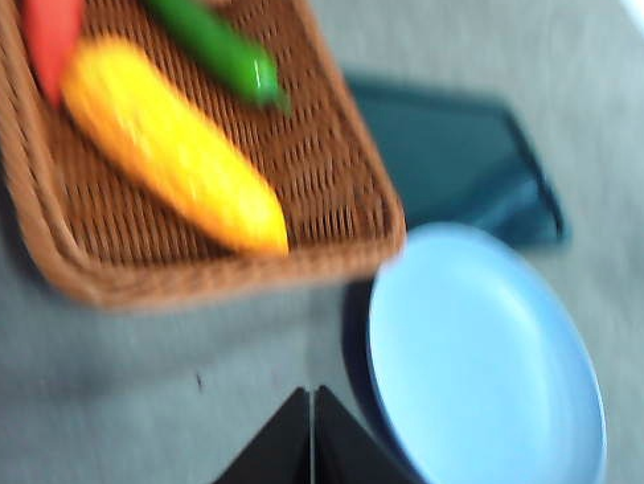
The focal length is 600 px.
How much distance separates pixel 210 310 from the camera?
1.051ft

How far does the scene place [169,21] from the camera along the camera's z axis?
367 mm

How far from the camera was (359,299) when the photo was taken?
0.381 metres

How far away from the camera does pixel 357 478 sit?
0.083 m

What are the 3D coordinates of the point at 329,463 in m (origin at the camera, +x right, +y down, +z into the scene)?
(0.001, 0.035, 0.093)

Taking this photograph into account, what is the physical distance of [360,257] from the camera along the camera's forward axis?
0.306 m

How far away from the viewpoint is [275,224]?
307 millimetres

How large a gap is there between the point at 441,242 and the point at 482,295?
5.9cm

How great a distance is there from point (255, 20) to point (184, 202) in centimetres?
16.8

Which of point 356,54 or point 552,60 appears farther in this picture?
point 552,60

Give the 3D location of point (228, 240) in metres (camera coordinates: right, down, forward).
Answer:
(-0.048, -0.001, 0.304)

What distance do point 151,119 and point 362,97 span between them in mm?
232

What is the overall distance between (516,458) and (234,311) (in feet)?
0.692

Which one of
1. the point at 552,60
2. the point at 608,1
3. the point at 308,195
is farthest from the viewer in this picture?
the point at 608,1

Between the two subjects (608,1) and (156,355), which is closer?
(156,355)

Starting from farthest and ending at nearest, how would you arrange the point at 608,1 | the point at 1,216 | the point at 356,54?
the point at 608,1
the point at 356,54
the point at 1,216

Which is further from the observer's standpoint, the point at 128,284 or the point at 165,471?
the point at 165,471

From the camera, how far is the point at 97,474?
25.4 centimetres

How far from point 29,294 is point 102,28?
17.0cm

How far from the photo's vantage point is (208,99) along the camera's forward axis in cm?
37.3

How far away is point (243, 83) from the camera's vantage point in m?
0.361

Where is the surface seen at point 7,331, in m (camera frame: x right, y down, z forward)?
(-0.138, 0.039, 0.262)

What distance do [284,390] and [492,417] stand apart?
156mm
